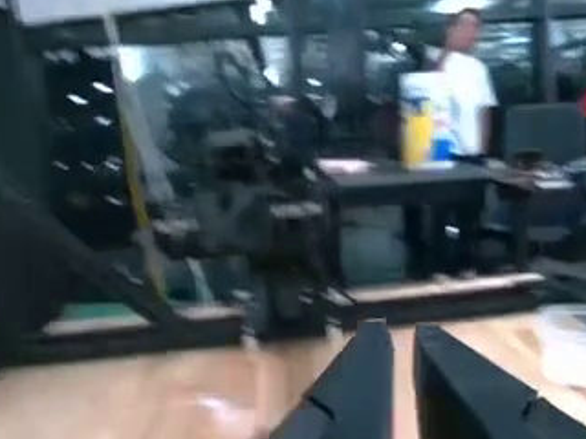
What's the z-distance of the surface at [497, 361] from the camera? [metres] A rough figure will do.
0.64 m

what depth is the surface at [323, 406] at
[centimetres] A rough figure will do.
7 cm

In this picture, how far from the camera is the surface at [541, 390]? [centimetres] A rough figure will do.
55 cm

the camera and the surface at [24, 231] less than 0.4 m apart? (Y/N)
N

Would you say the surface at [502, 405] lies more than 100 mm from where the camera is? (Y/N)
N

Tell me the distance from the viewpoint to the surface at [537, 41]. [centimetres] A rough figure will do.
364 cm

